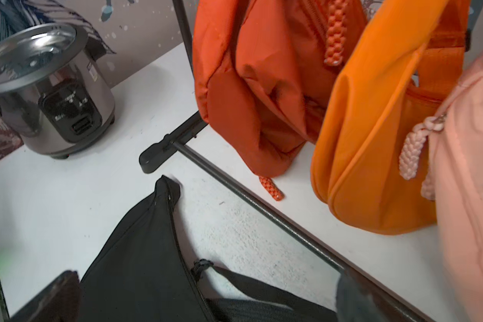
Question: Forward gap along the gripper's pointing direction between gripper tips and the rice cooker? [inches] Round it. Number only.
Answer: 13

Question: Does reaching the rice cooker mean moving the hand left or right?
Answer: left

